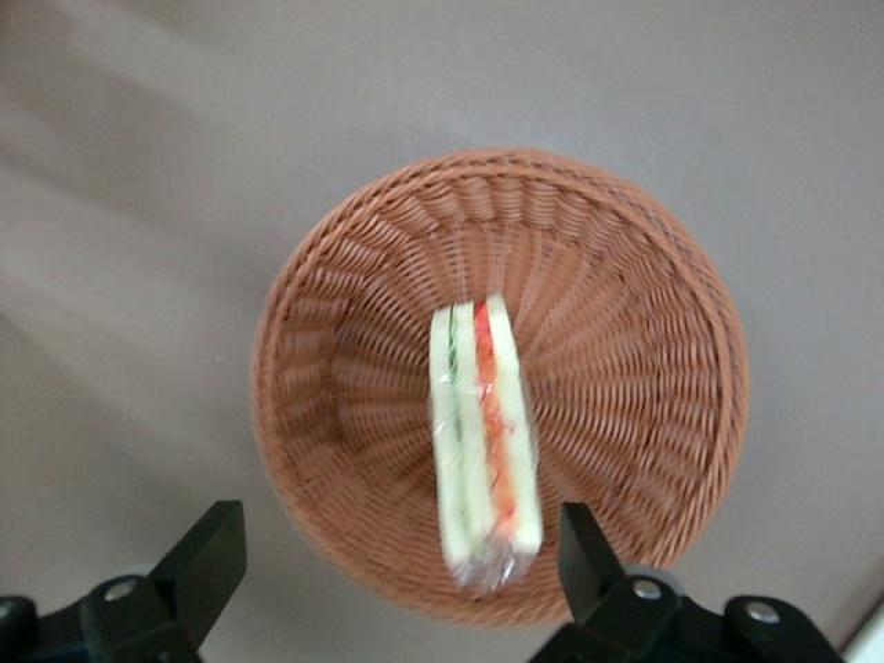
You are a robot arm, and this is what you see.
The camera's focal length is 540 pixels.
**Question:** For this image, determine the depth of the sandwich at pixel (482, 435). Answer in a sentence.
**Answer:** The sandwich at pixel (482, 435) sits about 282mm away.

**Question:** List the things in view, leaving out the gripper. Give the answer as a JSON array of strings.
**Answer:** ["round woven basket", "wrapped sandwich"]

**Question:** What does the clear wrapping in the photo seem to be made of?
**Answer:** Thin clear plastic

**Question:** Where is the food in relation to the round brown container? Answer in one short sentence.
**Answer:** The food is inside the round brown container.

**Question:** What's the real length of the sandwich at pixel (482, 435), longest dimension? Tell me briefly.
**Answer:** Roughly 162mm at its longest.

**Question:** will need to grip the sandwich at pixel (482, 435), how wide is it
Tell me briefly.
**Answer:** Close to 53mm.

